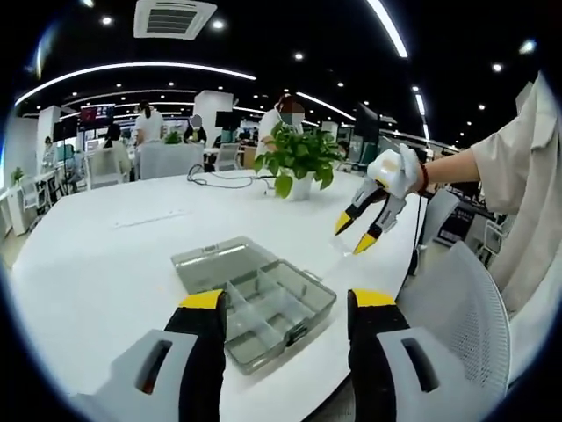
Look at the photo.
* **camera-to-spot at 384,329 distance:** 6.1 cm
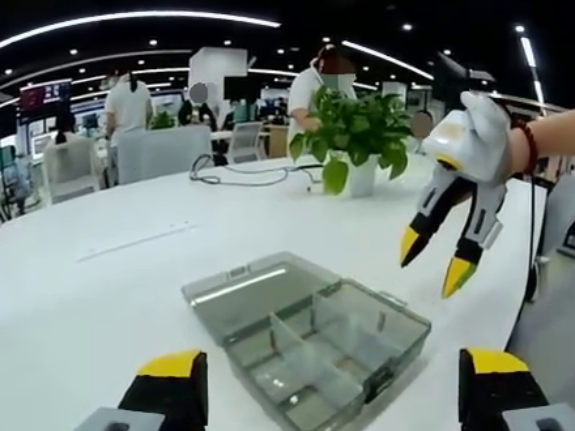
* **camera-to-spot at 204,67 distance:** 494.3 cm
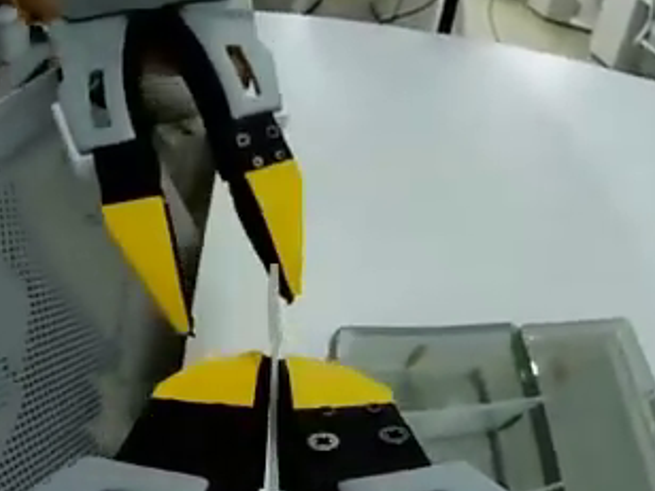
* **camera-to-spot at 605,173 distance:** 48.9 cm
